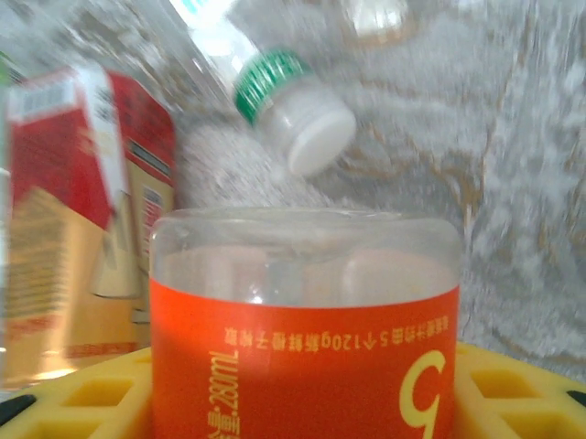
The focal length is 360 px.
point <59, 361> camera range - 13 cm
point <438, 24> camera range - 20 cm
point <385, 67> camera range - 20 cm
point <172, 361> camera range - 6 cm
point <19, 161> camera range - 15 cm
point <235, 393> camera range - 5 cm
